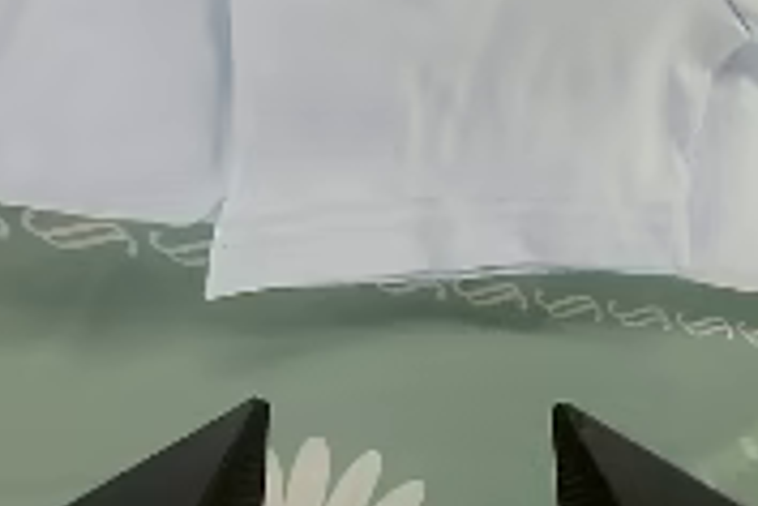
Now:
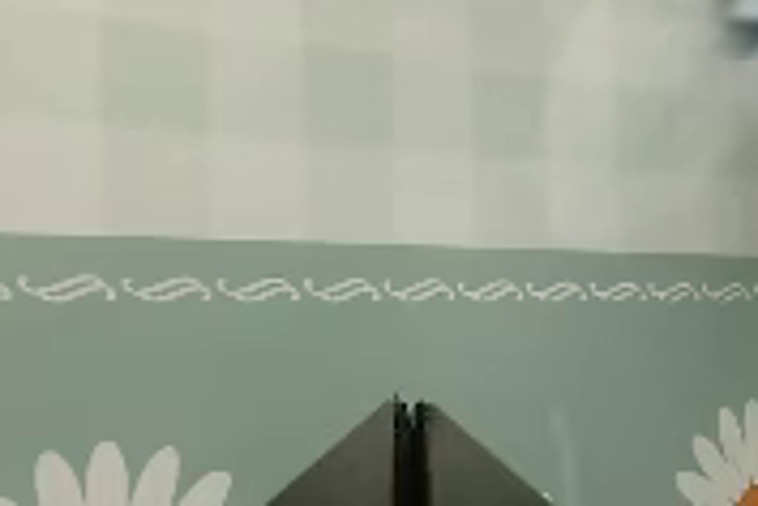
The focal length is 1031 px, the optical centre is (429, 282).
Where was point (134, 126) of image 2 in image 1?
[400, 98]
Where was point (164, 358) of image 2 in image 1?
[385, 355]
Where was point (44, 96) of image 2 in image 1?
[318, 51]
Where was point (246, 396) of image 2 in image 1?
[455, 406]
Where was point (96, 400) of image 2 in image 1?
[313, 393]
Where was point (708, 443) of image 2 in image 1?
out of view
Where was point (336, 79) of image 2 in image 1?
[603, 75]
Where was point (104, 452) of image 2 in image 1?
[312, 448]
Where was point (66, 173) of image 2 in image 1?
[325, 141]
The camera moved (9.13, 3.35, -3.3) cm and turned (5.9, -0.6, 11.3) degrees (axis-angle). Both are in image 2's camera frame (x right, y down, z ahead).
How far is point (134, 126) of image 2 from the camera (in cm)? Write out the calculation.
In image 1: (400, 98)
Lens distortion: small
With the camera's turn undone = (400, 98) rotated by (-5.9, 0.6, -11.3) degrees = (386, 213)
Parallax in x = 386 - 134 = 252 px
Pixels from centre = 386 - 429 = -43 px
Depth = (focal length * move right - pixels from centre * move ahead) / parallax = (1031 * 9.13 - (-43) * (-3.3)) / 252 = (9413.03 - 141.9) / 252 = 9271.13 / 252 = 36.8 cm
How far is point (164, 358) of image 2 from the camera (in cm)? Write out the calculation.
In image 1: (385, 355)
Lens distortion: small
With the camera's turn undone = (385, 355) rotated by (-5.9, 0.6, -11.3) degrees = (421, 468)
Parallax in x = 421 - 164 = 257 px
Pixels from centre = 421 - 429 = -8 px
Depth = (focal length * move right - pixels from centre * move ahead) / parallax = (1031 * 9.13 - (-8) * (-3.3)) / 257 = (9413.03 - 26.4) / 257 = 9386.63 / 257 = 36.5 cm
